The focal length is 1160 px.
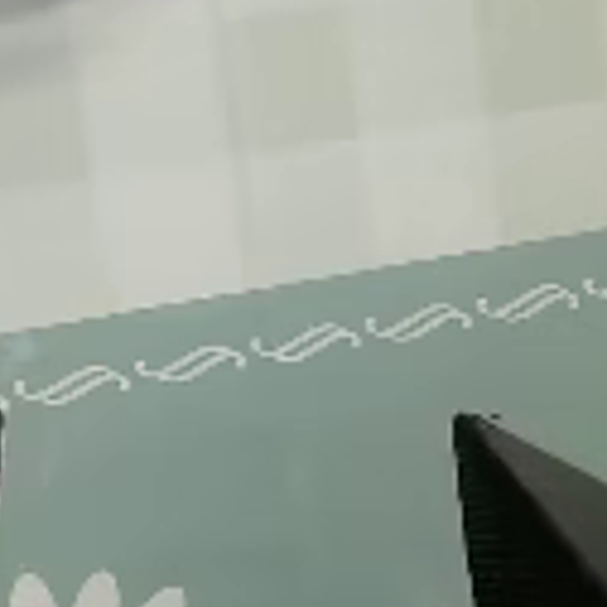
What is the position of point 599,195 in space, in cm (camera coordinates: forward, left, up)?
(35.6, -9.0, 3.3)

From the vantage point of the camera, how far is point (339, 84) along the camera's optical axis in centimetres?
33.5

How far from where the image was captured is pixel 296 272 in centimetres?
34.0

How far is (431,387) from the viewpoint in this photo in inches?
13.92

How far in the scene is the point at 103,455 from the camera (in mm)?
336

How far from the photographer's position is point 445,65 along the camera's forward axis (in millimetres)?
340

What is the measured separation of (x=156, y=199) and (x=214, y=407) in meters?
0.063

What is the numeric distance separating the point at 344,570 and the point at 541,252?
0.374 ft

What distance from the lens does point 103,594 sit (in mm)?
341

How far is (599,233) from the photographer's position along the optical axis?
0.358 m

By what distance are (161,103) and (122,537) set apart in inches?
5.00

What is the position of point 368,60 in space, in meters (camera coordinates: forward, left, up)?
(0.335, -0.019, 0.071)

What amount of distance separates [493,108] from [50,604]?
19.6 cm

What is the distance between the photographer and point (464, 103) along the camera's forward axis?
1.127 feet

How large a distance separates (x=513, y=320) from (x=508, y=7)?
0.094 m

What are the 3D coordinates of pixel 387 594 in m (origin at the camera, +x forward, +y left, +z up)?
(0.360, -0.026, -0.090)

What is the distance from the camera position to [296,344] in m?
0.343
